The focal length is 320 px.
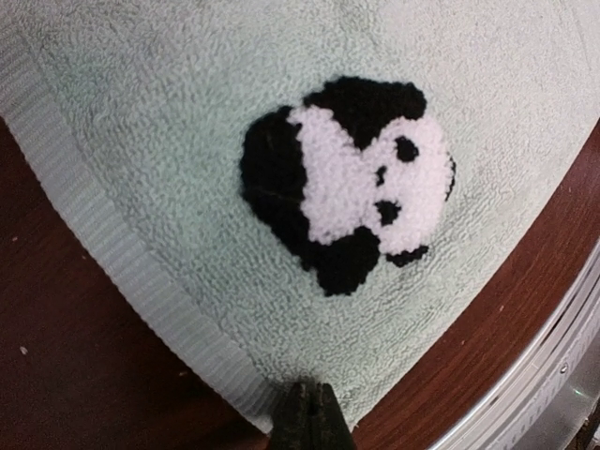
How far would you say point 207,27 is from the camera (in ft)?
0.209

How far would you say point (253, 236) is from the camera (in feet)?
0.266

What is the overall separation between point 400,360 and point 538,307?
0.106m

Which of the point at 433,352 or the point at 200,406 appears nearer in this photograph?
the point at 200,406

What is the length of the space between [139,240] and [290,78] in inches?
2.20

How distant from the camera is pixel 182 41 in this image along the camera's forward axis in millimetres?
63

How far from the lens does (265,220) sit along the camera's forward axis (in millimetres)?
81

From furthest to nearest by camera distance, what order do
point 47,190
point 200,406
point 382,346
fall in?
point 382,346, point 200,406, point 47,190

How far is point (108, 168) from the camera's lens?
64 millimetres

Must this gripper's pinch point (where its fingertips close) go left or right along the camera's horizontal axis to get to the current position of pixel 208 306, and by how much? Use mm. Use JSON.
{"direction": "left", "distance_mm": 28}

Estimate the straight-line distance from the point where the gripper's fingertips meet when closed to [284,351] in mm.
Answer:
19

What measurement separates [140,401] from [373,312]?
0.263 ft

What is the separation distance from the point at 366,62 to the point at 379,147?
0.085 feet

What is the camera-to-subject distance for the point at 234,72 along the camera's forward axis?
0.227ft

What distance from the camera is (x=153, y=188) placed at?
0.225 feet

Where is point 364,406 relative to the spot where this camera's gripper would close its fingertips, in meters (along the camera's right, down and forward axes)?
(0.021, 0.014, 0.016)

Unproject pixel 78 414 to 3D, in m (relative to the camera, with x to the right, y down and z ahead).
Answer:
(-0.072, 0.056, 0.069)

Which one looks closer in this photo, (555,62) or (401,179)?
(401,179)

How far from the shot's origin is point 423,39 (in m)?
0.086

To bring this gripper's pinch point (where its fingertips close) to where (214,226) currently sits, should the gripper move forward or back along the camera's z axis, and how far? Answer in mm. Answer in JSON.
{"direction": "back", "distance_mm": 17}

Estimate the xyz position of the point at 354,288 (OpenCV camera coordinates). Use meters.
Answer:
(0.015, 0.017, 0.097)

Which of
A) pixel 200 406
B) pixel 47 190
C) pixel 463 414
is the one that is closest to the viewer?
pixel 47 190

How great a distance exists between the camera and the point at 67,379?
66mm

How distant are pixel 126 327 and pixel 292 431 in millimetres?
50

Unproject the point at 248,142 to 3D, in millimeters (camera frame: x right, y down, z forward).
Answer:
(-15, -23, 75)

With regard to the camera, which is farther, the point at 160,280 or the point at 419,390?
the point at 419,390
